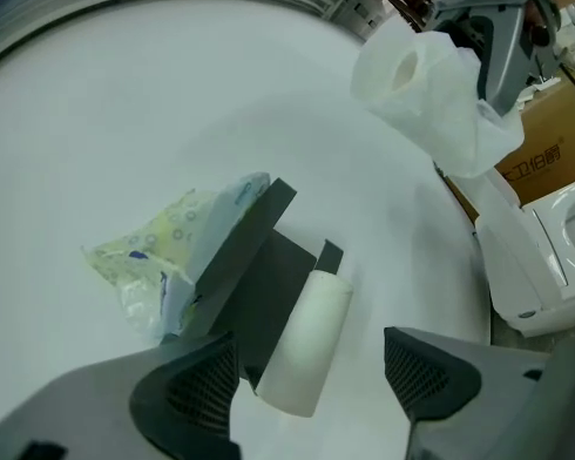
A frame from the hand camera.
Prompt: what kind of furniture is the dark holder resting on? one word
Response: table

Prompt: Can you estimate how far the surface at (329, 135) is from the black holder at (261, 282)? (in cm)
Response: approximately 33.0 cm

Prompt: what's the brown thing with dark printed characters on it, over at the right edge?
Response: a cardboard box

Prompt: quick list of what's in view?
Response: A dark holder with a white roll, a patterned plastic packet, a gripper holding white paper, a cardboard box and a white table.

